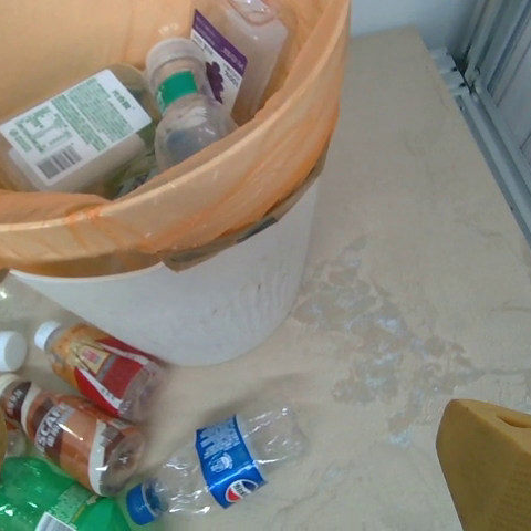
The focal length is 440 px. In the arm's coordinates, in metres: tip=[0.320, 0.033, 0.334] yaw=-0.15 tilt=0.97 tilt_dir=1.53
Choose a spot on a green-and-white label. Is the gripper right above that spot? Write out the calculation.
Green-and-white label: at (76, 127)
Going straight down, the gripper lands at: (281, 479)
Gap right in the image ~ -0.119 m
Gap up in the image ~ 0.212 m
Image right, in the arm's axes = (cos(yaw), sin(yaw)) = (cos(-0.15), sin(-0.15)) = (0.989, -0.149)
Image up, in the arm's axes = (-sin(yaw), cos(yaw)) = (0.149, 0.989)
Move = gap right * image right + gap up * image up = -0.119 * (0.989, -0.149) + 0.212 * (0.149, 0.989) = (-0.086, 0.227) m
New position = tip + move = (0.320, 0.033) + (-0.086, 0.227) = (0.234, 0.260) m
Length of the move = sqrt((-0.086)**2 + 0.227**2) = 0.243 m
Lined up (within 0.02 m)? 0.243 >= 0.02, so no
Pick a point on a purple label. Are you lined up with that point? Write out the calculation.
Purple label: at (220, 45)
Going straight down, the gripper lands at: (281, 479)
Gap right in the image ~ -0.015 m
Gap up in the image ~ 0.253 m
Image right, in the arm's axes = (cos(yaw), sin(yaw)) = (cos(-0.15), sin(-0.15)) = (0.989, -0.149)
Image up, in the arm's axes = (-sin(yaw), cos(yaw)) = (0.149, 0.989)
Move = gap right * image right + gap up * image up = -0.015 * (0.989, -0.149) + 0.253 * (0.149, 0.989) = (0.023, 0.252) m
New position = tip + move = (0.320, 0.033) + (0.023, 0.252) = (0.343, 0.285) m
Length of the move = sqrt(0.023**2 + 0.252**2) = 0.253 m
Lined up (within 0.02 m)? 0.253 >= 0.02, so no
